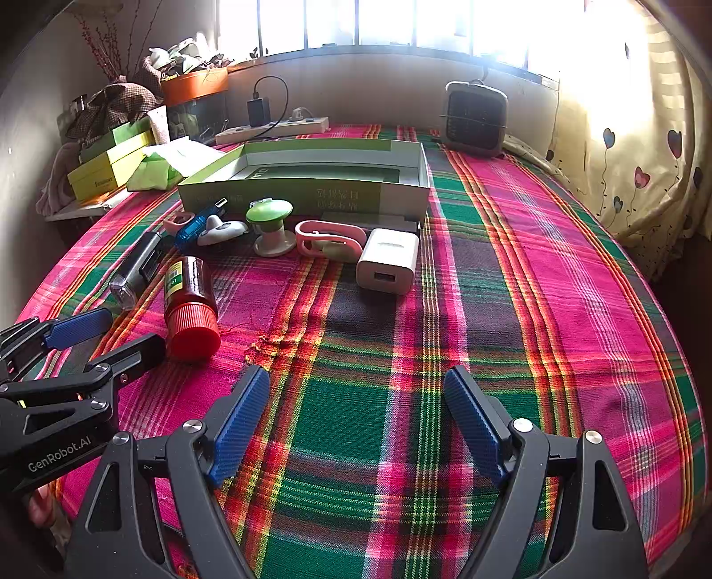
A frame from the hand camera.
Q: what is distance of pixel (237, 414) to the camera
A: roughly 0.079 meters
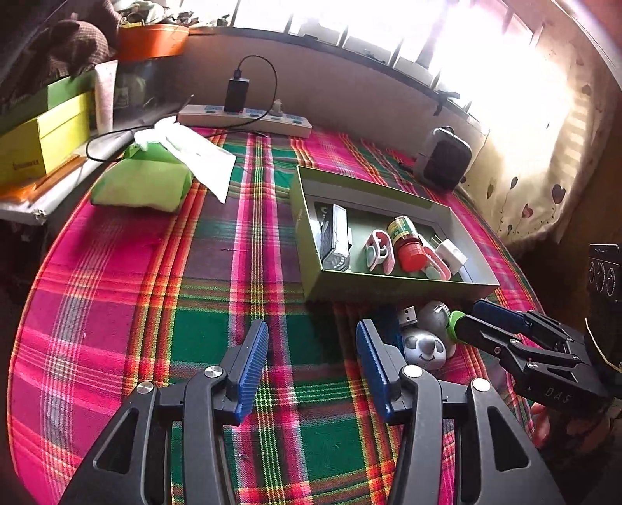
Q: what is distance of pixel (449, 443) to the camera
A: roughly 0.124 meters
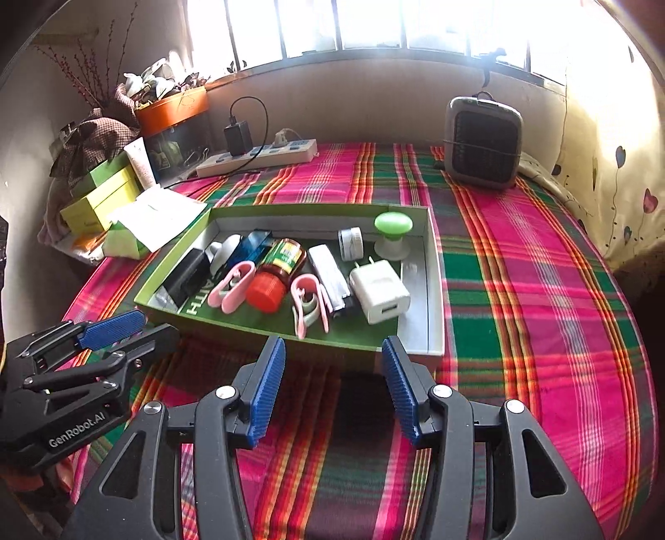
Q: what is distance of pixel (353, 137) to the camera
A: roughly 0.526 meters
